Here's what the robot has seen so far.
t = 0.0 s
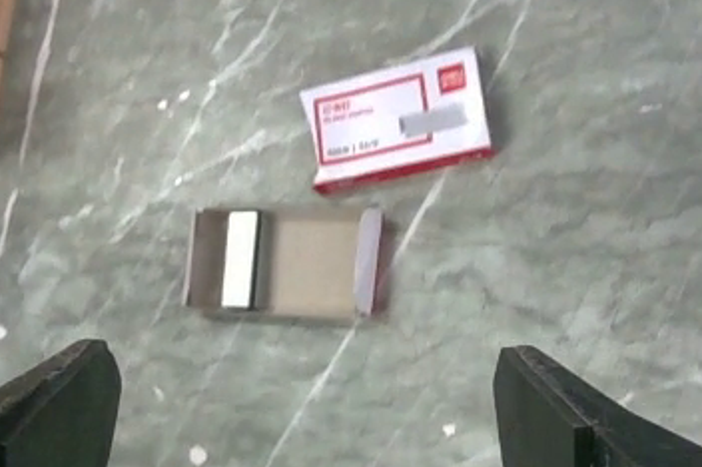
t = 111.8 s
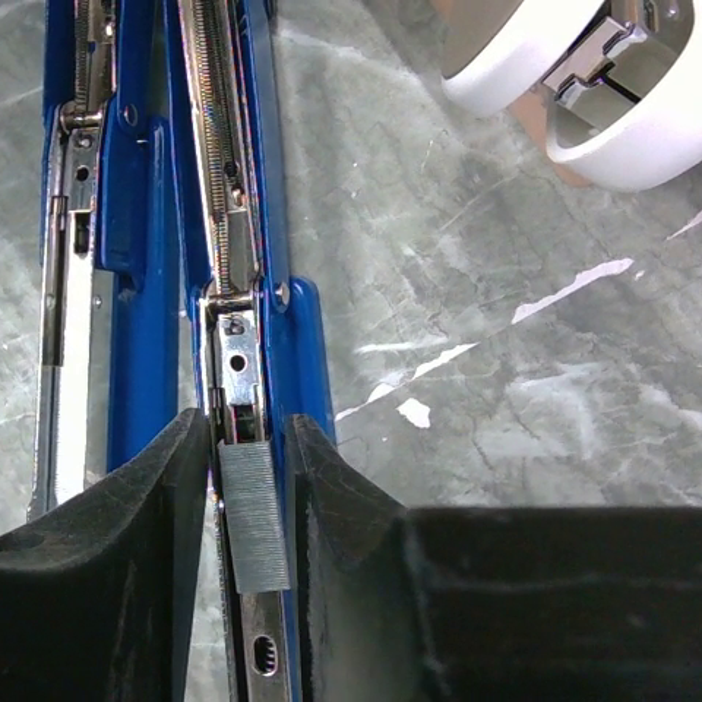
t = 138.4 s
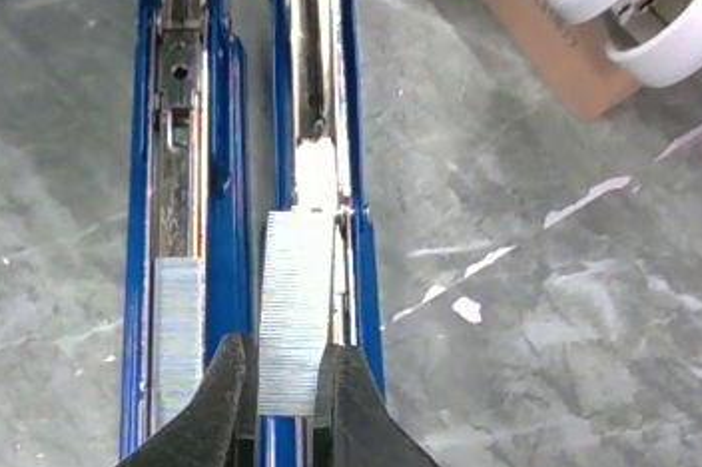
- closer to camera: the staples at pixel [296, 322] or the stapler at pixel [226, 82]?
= staples
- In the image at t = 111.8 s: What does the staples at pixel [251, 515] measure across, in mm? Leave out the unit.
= 12
